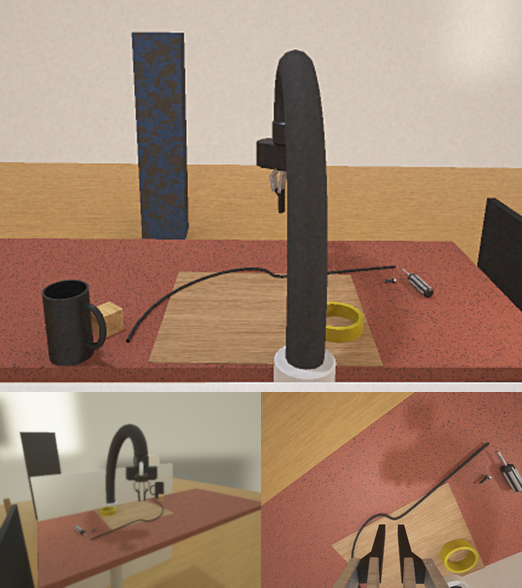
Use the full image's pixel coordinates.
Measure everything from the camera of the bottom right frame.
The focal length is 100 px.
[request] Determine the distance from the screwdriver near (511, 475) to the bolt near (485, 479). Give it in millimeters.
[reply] 45 mm.
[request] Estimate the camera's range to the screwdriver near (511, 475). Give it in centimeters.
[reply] 20 cm.
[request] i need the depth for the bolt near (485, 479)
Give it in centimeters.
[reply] 22 cm.
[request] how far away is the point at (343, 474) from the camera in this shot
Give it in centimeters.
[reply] 22 cm.
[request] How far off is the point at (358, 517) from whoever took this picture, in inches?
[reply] 10 in.
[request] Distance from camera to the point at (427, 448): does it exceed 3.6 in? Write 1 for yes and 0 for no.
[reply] 1
